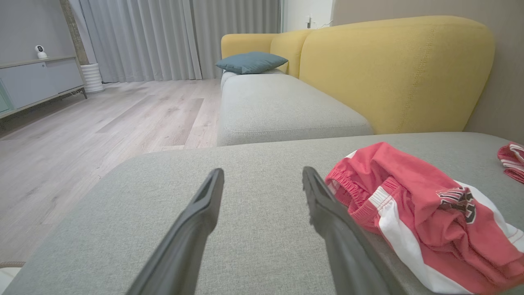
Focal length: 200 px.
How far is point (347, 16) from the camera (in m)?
1.417
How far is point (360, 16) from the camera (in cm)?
127.6
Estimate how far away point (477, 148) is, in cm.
45.3
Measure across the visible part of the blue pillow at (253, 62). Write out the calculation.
Physical size: about 64.8 cm
Opposite edges: (215, 64), (287, 61)
Size in pixels = sqrt((287 - 215)^2 + (64 - 61)^2) = 72 px
